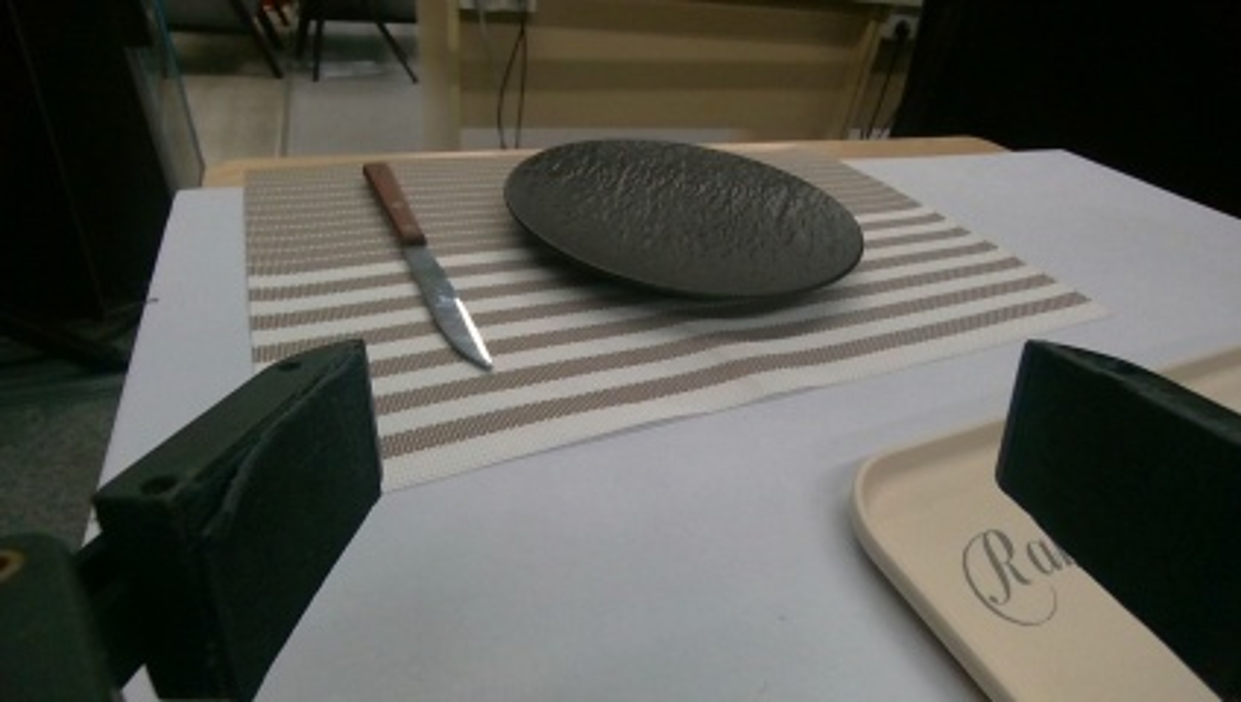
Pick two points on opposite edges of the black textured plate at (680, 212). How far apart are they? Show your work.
Real span ≈ 20.1 cm
Edge pixels: (504, 187), (861, 251)
Apparent span = sqrt((861 - 504)^2 + (251 - 187)^2) = 363 px
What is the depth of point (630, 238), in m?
0.35
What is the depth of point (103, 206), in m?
1.17
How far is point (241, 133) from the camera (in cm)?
214.1
